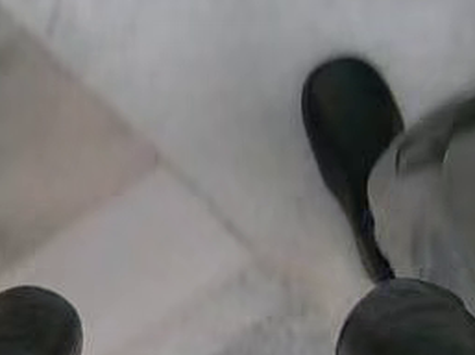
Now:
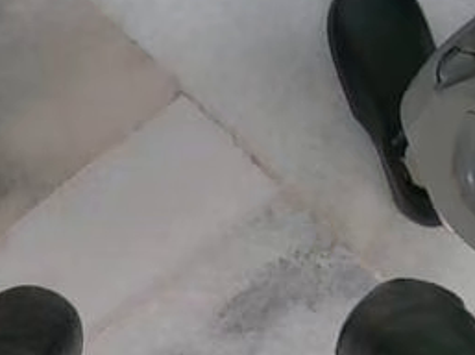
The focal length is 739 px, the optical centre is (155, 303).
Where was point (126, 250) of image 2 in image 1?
[102, 312]
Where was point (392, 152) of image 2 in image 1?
[362, 224]
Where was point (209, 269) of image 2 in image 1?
[184, 331]
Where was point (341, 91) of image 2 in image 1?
[313, 163]
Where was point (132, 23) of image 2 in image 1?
[111, 93]
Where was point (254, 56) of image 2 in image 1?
[229, 128]
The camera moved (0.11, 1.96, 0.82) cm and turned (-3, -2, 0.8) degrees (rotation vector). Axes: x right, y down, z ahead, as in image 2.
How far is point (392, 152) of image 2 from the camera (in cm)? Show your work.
In image 1: (362, 224)
Lens distortion: small
Corrected for the turn = (362, 224) rotated by (3, 2, -0.8) degrees = (390, 180)
Shift in y = 180 - 152 = 28 px
Pixels from centre = 180 - 303 = -123 px
Depth = (focal length * move down - pixels from centre * move ahead) / shift = (739 * 1.96 - (-123) * 0.82) / 28 = (1448.44 - (-100.86)) / 28 = 1549.3 / 28 = 55.3 cm
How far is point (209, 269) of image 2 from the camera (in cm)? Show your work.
In image 1: (184, 331)
Lens distortion: small
Corrected for the turn = (184, 331) rotated by (3, 2, -0.8) degrees = (210, 292)
Shift in y = 292 - 269 = 23 px
Pixels from centre = 292 - 303 = -11 px
Depth = (focal length * move down - pixels from centre * move ahead) / shift = (739 * 1.96 - (-11) * 0.82) / 23 = (1448.44 - (-9.02)) / 23 = 1457.46 / 23 = 63.4 cm
